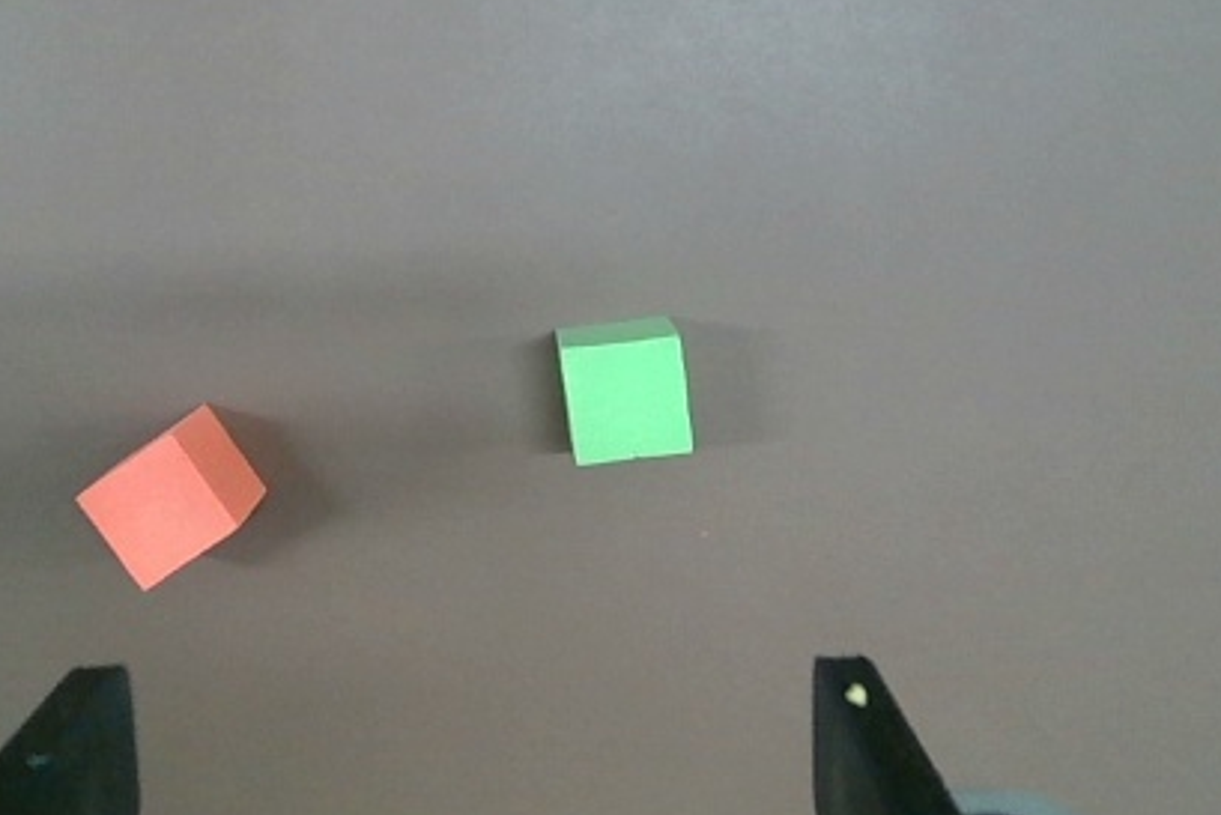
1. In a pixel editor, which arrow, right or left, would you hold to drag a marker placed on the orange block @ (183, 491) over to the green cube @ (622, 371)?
right
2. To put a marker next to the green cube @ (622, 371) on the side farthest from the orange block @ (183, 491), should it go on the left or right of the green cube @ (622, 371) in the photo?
right
